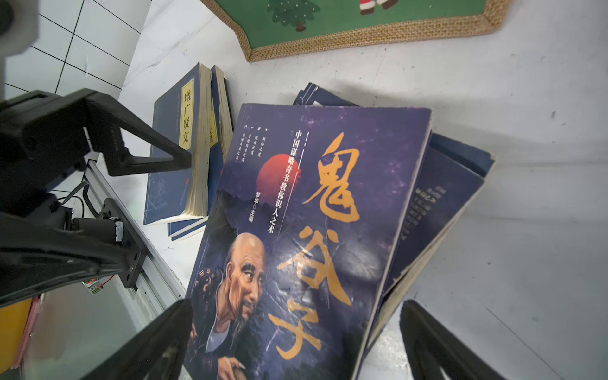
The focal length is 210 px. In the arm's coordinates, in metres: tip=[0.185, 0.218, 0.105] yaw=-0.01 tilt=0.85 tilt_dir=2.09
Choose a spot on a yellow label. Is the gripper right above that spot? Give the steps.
Yellow label: at (186, 117)
Where the gripper would land: (321, 299)
Offset right in the picture ≈ -0.194 m
Offset up in the picture ≈ 0.175 m
Picture right, in the arm's axes = (cos(yaw), sin(yaw)) = (cos(-0.01), sin(-0.01)) = (1.000, -0.010)
Picture up, in the arm's axes = (-sin(yaw), cos(yaw)) = (0.010, 1.000)
Move = offset right × picture right + offset up × picture up = -0.194 × (1.000, -0.010) + 0.175 × (0.010, 1.000) = (-0.192, 0.177) m
New position = tip + move = (0.185, 0.218) + (-0.192, 0.177) = (-0.007, 0.395) m
Distance to move = √((-0.192)² + 0.177²) = 0.261 m
Lined up (within 0.02 m)? 0.261 ≥ 0.02, so no
